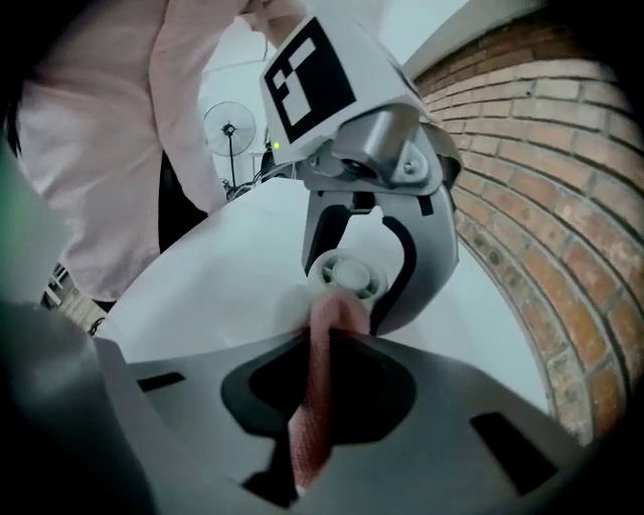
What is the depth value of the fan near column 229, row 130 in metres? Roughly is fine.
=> 1.44
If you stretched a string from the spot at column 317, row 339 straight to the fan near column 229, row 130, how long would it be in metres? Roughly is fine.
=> 2.41
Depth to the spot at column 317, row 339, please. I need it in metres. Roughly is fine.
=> 0.08
